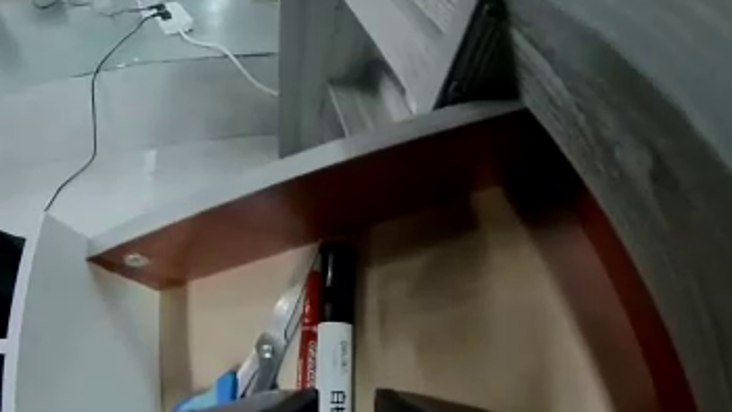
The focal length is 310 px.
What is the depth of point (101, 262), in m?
0.136
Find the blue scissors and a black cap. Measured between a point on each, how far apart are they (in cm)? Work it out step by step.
Blue scissors: pixel (256, 377), depth ≈ 14.7 cm
Black cap: pixel (335, 254), depth ≈ 16.2 cm
Offset in the image plane ≈ 7.3 cm
Depth offset = 16.2 − 14.7 = 1.5 cm
Straight-line distance = √(offset in the image plane² + depth offset²) = √(7.3² + 1.5²) = 7.5 cm
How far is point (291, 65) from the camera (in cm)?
70.9
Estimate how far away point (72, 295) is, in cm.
11.6
